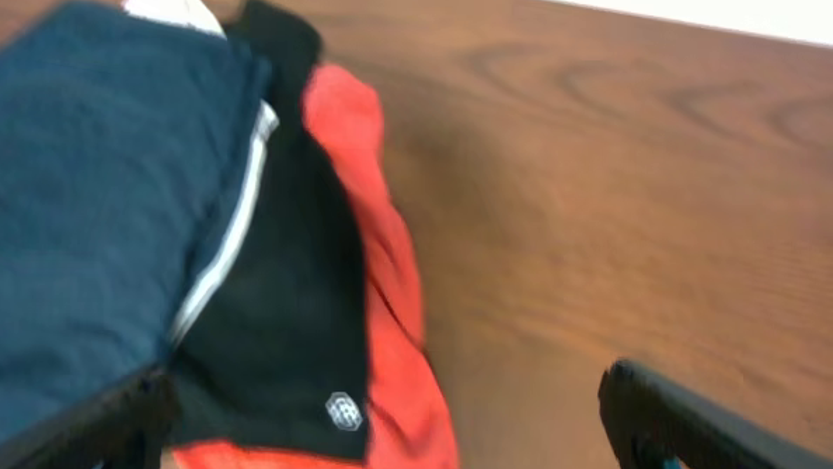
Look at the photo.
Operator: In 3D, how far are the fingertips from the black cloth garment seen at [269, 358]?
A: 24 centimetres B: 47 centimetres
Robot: A
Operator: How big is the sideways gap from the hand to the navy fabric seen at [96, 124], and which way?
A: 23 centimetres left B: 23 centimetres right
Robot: A
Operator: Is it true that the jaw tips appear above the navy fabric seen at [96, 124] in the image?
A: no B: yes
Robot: A
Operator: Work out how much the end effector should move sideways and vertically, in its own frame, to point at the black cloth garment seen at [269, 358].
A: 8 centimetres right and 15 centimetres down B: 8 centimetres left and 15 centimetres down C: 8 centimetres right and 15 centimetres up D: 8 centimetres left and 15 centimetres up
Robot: B
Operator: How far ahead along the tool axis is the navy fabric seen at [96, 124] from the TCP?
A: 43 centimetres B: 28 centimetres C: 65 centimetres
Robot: B
